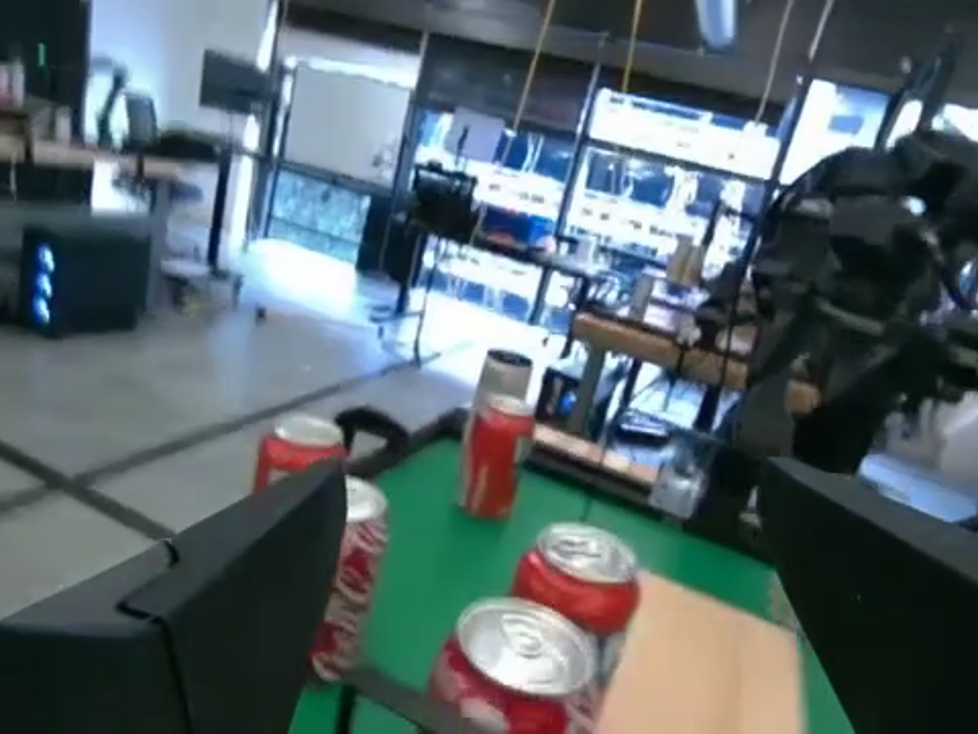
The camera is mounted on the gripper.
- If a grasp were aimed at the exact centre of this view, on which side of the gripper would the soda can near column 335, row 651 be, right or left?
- Left.
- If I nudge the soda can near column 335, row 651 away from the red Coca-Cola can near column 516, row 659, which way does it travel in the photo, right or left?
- Left.
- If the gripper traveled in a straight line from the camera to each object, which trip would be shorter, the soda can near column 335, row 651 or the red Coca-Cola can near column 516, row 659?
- The red Coca-Cola can.
